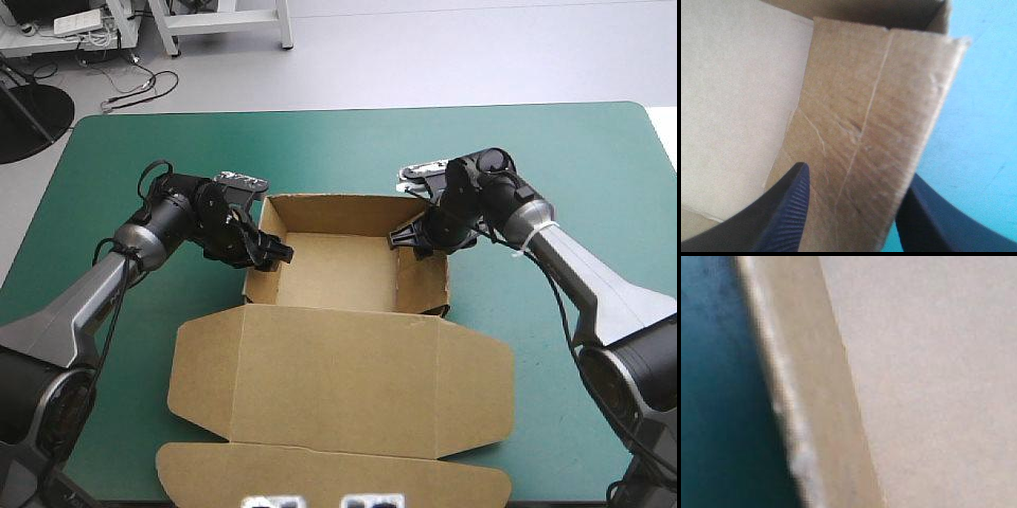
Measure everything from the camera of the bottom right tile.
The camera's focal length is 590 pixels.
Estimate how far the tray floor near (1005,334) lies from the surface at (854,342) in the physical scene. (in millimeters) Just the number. 49
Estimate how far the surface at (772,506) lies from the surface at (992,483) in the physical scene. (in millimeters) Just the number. 74
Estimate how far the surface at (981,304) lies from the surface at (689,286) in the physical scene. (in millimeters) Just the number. 93
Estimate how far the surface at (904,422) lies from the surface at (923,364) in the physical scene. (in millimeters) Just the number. 20
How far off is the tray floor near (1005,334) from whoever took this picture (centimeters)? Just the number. 19.8
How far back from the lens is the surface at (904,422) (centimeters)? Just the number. 19.6
